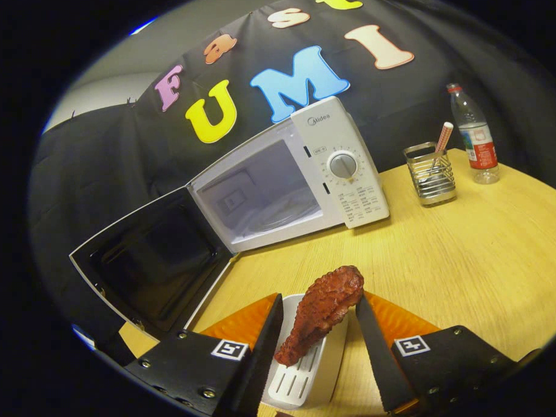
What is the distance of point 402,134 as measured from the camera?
1.644 ft

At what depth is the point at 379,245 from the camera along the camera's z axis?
251 mm

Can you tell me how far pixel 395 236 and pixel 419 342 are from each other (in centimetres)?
22.8

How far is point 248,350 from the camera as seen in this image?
66 millimetres

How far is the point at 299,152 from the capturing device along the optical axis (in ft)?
0.956

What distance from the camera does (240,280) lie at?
37.7 centimetres

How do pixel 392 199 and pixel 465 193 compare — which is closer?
pixel 465 193

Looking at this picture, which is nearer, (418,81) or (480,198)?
(480,198)

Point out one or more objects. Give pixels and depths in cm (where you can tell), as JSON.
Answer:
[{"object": "plain pale wall", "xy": [106, 90]}, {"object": "round-edged wooden table", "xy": [470, 245], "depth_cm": 13.9}, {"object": "metal wire holder", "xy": [429, 174]}, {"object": "clear plastic bottle", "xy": [475, 136]}, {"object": "striped straw", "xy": [444, 137]}, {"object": "black cloth wall", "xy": [106, 154]}]

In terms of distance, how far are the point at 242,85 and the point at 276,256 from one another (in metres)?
0.807

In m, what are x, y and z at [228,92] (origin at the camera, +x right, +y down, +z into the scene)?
(-0.256, -0.597, 0.739)

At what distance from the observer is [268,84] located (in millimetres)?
659

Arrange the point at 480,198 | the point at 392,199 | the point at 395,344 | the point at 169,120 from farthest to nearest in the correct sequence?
1. the point at 169,120
2. the point at 392,199
3. the point at 480,198
4. the point at 395,344

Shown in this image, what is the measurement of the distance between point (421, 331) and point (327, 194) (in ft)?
0.886

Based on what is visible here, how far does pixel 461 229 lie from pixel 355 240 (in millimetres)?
168

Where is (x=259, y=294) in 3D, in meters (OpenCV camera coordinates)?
(-0.037, 0.159, 0.298)

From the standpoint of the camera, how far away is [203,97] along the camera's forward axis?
79.5cm

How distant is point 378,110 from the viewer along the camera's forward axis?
1.691 ft
